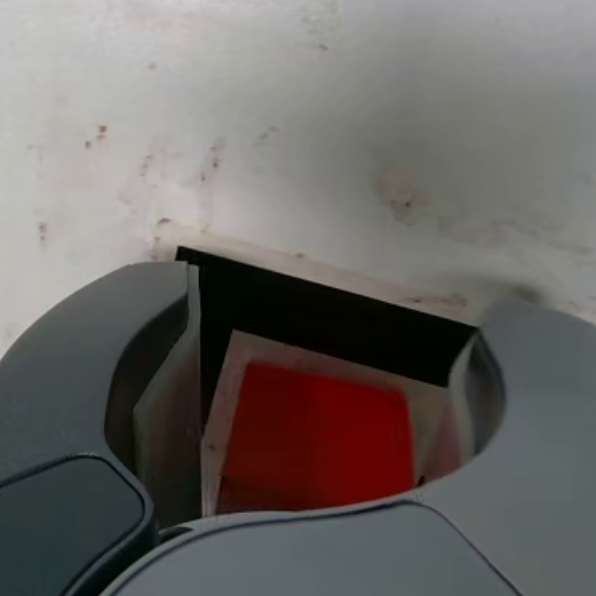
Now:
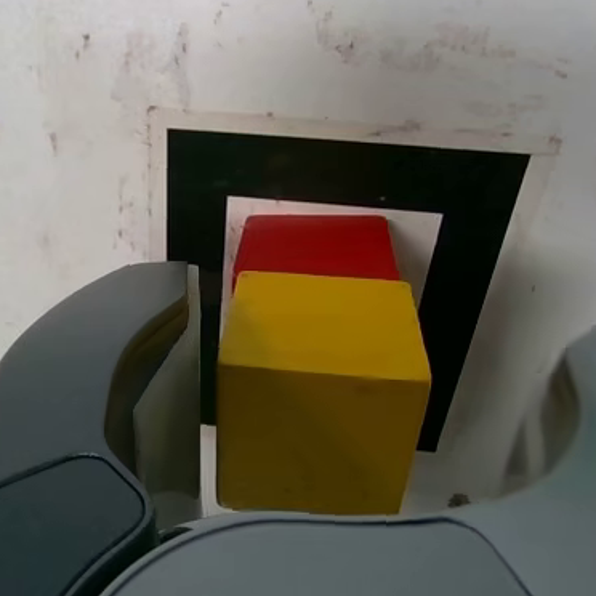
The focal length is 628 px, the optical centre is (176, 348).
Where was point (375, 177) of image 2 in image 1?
[404, 343]
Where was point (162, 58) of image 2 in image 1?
[188, 170]
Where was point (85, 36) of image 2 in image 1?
[101, 126]
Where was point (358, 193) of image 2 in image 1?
[380, 355]
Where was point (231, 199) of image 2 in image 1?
[236, 333]
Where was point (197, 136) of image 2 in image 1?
[212, 261]
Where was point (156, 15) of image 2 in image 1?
[190, 122]
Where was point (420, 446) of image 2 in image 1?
out of view
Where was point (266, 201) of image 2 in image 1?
[275, 343]
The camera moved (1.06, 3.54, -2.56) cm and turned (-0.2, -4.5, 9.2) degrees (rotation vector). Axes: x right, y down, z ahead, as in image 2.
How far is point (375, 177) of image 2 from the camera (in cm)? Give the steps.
Same point in image 1: (404, 343)
Lens distortion: small
Without the rotation = (404, 343) rotated by (0.2, 4.5, -9.2) degrees = (457, 299)
Parallax in y = 299 − 177 = 122 px
Pixels from centre = 299 − 348 = -49 px
Depth = (focal length × move down − pixels from centre × move ahead) / parallax = (628 × 3.54 − (-49) × (-2.56)) / 122 = (2223.12 − 125.44) / 122 = 2097.68 / 122 = 17.2 cm
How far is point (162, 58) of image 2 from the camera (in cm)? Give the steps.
Same point in image 1: (188, 170)
Lens distortion: small
Without the rotation = (188, 170) rotated by (0.2, 4.5, -9.2) degrees = (208, 164)
Parallax in y = 164 − 58 = 106 px
Pixels from centre = 164 − 348 = -184 px
Depth = (focal length × move down − pixels from centre × move ahead) / parallax = (628 × 3.54 − (-184) × (-2.56)) / 106 = (2223.12 − 471.04) / 106 = 1752.08 / 106 = 16.5 cm
